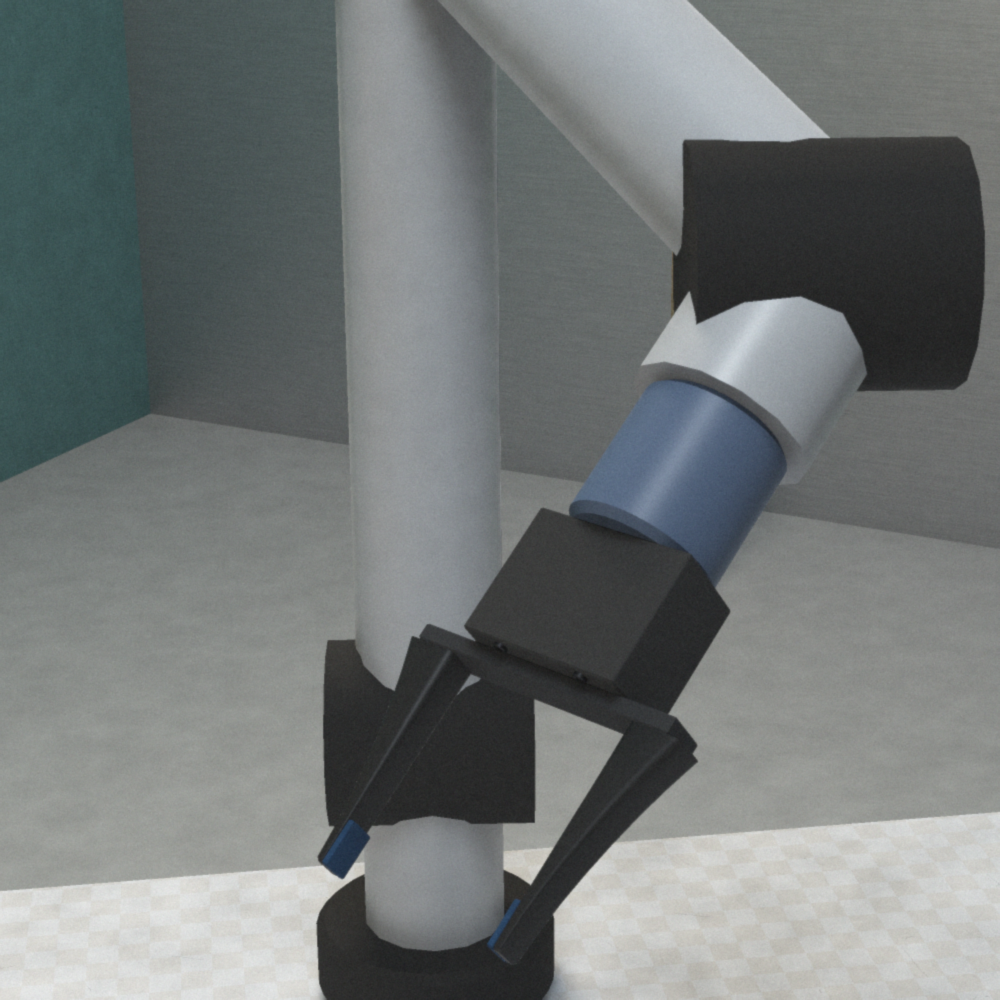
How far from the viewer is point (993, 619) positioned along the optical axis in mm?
3087

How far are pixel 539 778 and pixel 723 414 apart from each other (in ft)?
6.484

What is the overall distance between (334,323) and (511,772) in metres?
2.878

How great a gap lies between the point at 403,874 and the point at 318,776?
1676 mm

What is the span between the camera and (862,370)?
723mm

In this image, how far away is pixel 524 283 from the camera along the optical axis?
3.590m

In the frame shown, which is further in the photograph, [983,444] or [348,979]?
[983,444]

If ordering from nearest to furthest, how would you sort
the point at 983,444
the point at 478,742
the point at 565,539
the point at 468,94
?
the point at 565,539, the point at 468,94, the point at 478,742, the point at 983,444

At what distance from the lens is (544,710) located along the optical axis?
110.97 inches

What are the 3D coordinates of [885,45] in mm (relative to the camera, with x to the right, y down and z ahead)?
(567, -668, 3187)

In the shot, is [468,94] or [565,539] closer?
[565,539]

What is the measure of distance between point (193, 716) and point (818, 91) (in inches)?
52.28

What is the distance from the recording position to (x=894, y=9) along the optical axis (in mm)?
3165

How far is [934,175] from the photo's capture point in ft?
2.335

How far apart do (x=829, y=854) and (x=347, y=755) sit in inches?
12.62

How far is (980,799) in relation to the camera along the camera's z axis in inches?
101.43

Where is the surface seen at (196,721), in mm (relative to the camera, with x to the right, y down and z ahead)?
(-392, 286, 2797)

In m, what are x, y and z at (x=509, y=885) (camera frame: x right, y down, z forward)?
(0.005, 0.188, 1.056)

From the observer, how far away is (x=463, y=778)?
0.960 m

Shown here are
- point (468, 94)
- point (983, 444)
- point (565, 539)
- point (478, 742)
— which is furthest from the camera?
point (983, 444)

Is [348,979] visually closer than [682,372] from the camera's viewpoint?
No

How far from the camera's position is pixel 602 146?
2.548 ft

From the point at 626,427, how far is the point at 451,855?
33.9 cm
